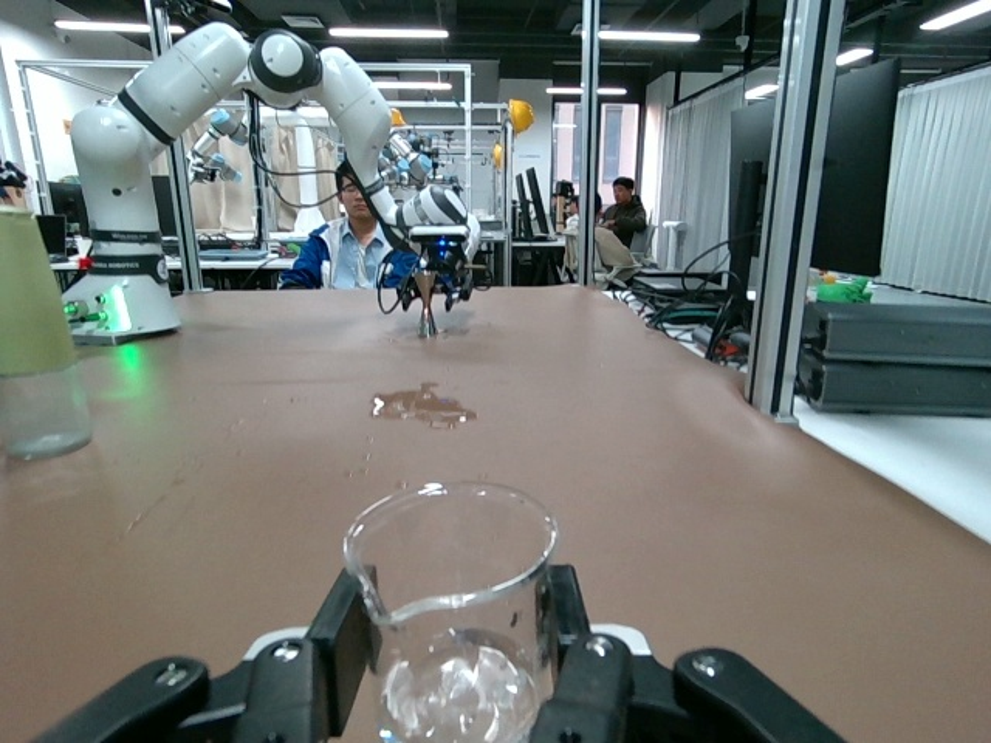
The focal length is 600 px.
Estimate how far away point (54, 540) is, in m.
0.434
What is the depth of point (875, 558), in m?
0.411
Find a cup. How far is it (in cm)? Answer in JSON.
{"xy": [42, 398], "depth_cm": 56.7}
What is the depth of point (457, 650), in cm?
13.5
